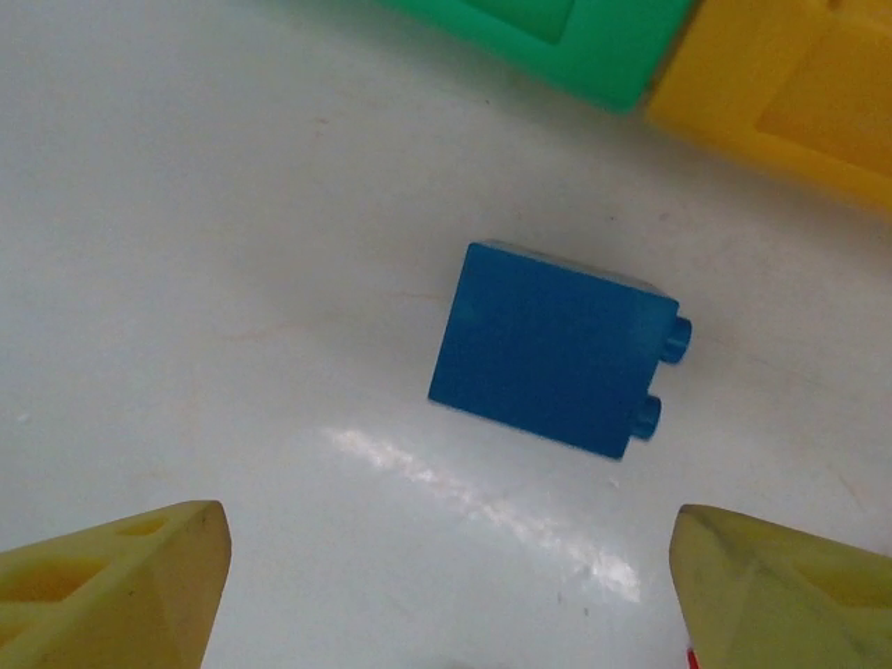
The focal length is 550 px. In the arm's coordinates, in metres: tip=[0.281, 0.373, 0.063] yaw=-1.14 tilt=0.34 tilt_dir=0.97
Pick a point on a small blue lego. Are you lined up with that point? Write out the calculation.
Small blue lego: at (555, 344)
Going straight down, the gripper lands at: (483, 436)
Gap right in the picture: about 0.017 m
Gap up in the picture: about 0.031 m
Picture right, in the arm's axes = (cos(yaw), sin(yaw)) = (cos(-1.14), sin(-1.14)) = (0.418, -0.909)
Picture up, in the arm's axes = (-sin(yaw), cos(yaw)) = (0.909, 0.418)
Move = gap right * picture right + gap up * picture up = 0.017 * (0.418, -0.909) + 0.031 * (0.909, 0.418) = (0.035, -0.002) m
Goal = tip + move = (0.281, 0.373) + (0.035, -0.002) = (0.316, 0.371) m
Distance to move = sqrt(0.035^2 + (-0.002)^2) = 0.035 m
Lined up (within 0.02 m)? 0.035 >= 0.02, so no
